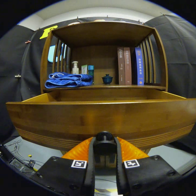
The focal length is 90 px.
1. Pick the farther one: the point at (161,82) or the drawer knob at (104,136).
point at (161,82)
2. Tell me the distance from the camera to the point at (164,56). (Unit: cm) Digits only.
25.9
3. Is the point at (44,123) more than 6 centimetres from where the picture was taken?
Yes.
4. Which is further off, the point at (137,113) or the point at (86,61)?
point at (86,61)
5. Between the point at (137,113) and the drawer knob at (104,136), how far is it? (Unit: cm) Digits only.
6.6
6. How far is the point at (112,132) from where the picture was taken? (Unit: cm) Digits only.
13.6
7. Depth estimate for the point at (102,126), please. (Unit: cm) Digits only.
13.5
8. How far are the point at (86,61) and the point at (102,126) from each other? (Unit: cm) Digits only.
62.7
